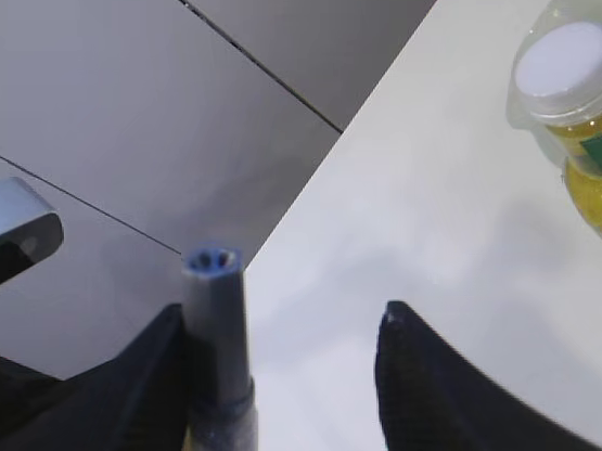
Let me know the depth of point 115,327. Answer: 1211 mm
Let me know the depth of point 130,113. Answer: 995 mm
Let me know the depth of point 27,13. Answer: 863 mm
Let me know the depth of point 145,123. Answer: 1013 mm
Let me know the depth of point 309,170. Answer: 1189 mm
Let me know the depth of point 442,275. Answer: 480 mm
